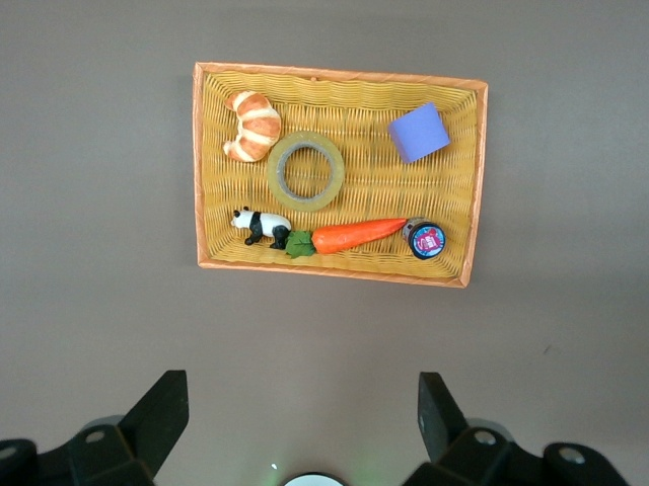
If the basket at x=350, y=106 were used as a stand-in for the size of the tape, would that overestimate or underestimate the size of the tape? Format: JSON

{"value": "overestimate"}

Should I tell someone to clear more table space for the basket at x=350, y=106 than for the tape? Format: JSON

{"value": "yes"}

